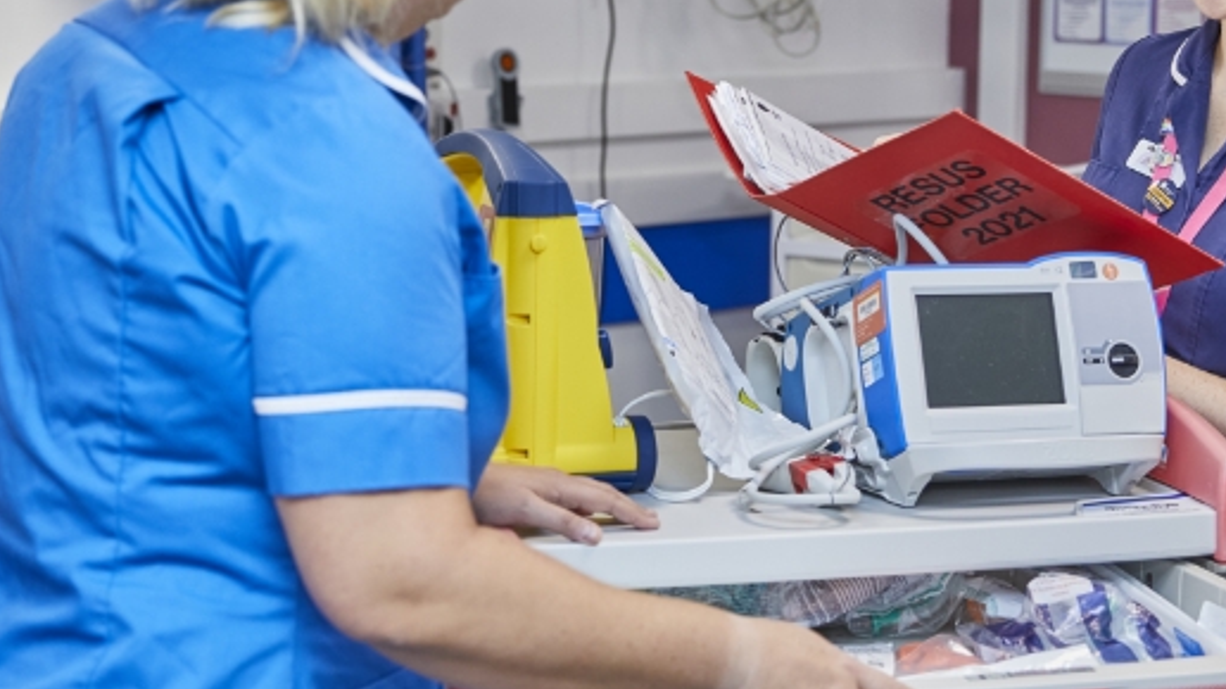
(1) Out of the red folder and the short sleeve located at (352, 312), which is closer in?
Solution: The short sleeve.
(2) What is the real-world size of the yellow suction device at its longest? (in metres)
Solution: 0.31 m.
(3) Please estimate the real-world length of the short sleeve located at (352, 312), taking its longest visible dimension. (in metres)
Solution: 0.26 m.
